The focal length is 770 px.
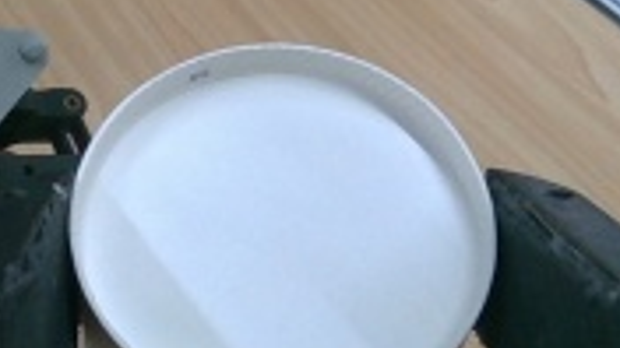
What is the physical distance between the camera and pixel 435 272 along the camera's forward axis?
0.09 metres

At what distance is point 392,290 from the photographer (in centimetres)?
8.7

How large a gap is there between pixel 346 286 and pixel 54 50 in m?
0.36

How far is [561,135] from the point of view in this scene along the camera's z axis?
1.321 feet

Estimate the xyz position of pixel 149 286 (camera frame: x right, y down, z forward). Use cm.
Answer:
(-1.8, 1.2, 8.3)

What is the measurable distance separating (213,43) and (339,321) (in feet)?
1.14

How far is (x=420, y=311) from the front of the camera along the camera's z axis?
8.6 centimetres

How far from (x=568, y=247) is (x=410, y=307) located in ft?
0.06

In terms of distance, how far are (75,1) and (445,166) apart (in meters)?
0.37

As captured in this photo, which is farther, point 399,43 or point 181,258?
point 399,43

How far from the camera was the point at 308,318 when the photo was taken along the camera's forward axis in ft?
0.27

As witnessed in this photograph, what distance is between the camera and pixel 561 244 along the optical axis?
85mm

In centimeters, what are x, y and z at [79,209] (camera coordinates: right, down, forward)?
(-2.7, 0.4, 8.7)

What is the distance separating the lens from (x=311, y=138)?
0.321ft

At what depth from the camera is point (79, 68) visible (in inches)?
15.72

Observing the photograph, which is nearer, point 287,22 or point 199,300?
point 199,300

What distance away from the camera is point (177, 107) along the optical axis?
3.86 inches

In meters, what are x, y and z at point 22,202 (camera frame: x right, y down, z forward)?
(-0.034, 0.003, 0.086)

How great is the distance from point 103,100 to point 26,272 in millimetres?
329

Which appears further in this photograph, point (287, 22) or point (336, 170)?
point (287, 22)
